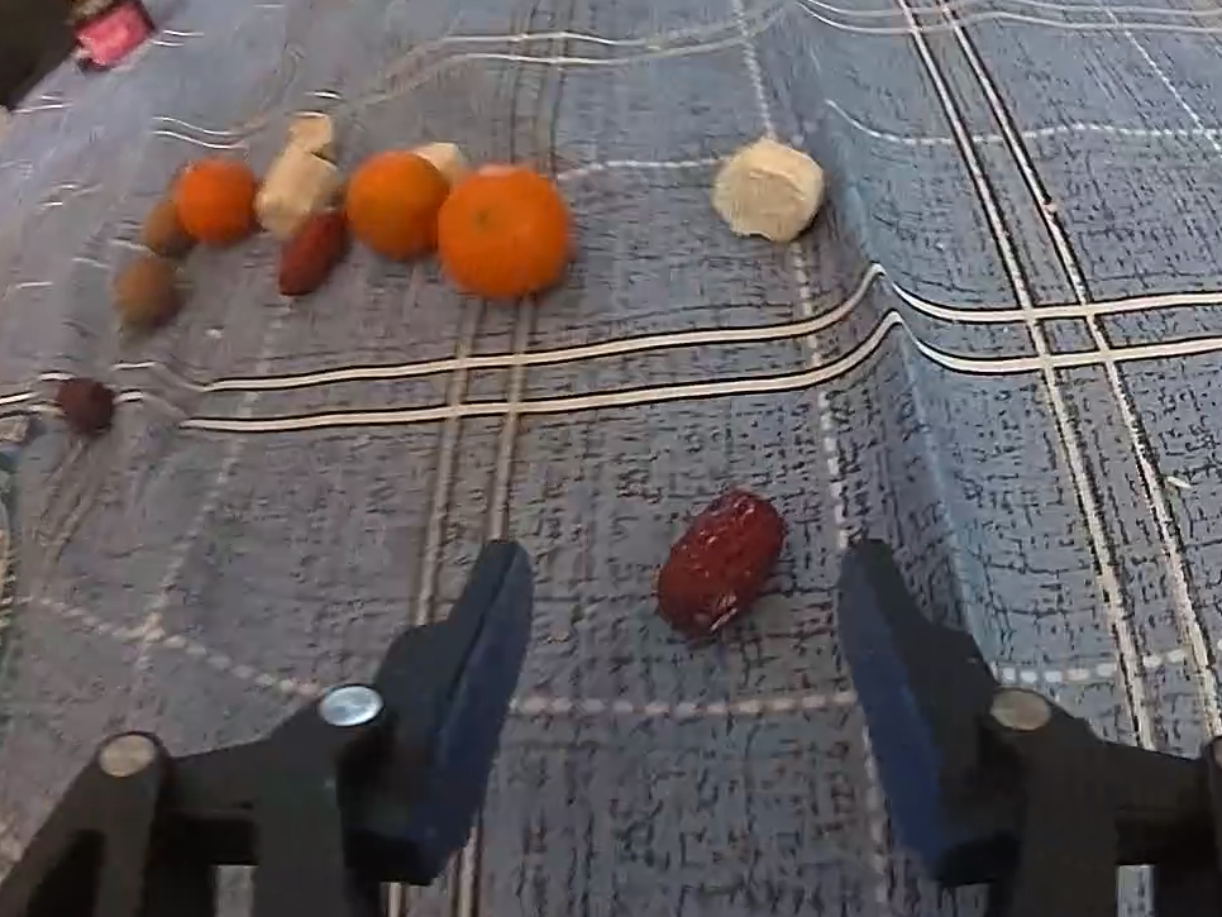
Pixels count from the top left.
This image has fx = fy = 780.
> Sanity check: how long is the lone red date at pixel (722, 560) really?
My estimate is 2.9 centimeters.
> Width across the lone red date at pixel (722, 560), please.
Around 1.8 centimeters across.
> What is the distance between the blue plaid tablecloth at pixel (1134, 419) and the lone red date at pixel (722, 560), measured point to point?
roughly 9.7 centimeters
